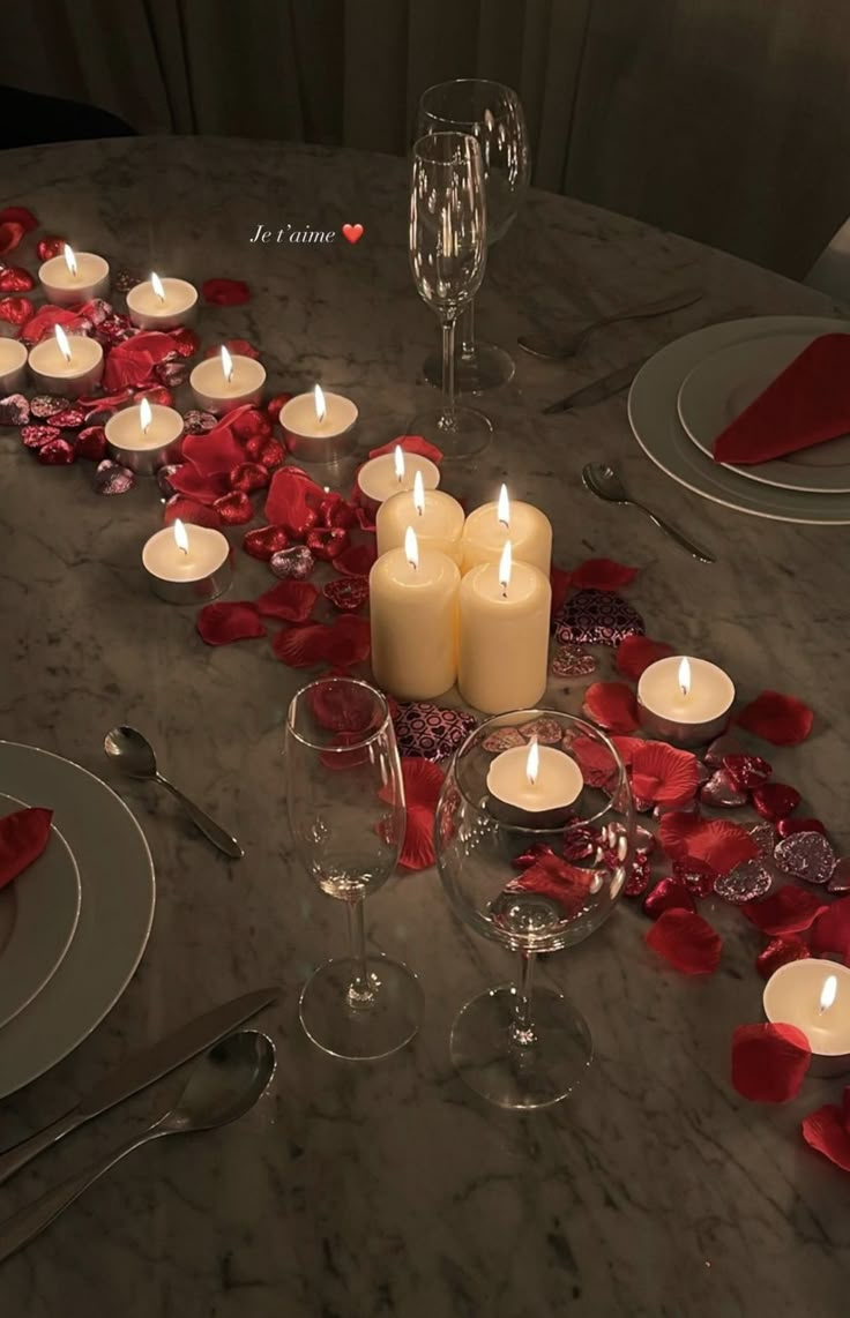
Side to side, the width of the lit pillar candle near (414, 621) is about 4 centimetres.
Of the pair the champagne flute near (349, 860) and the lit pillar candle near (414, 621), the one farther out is the lit pillar candle.
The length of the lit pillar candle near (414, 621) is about 9 centimetres.
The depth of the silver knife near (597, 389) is 135 centimetres.
